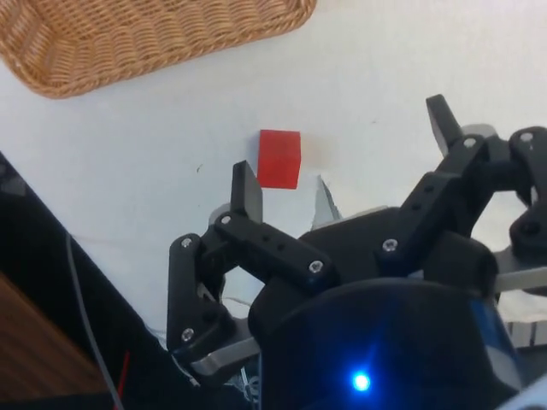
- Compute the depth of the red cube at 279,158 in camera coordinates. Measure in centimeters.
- 58.7 centimetres
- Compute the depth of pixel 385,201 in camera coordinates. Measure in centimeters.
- 70.4 centimetres
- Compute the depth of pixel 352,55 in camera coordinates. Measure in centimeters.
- 55.0 centimetres
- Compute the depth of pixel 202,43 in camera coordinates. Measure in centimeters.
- 47.6 centimetres
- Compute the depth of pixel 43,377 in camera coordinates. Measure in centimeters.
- 113.1 centimetres
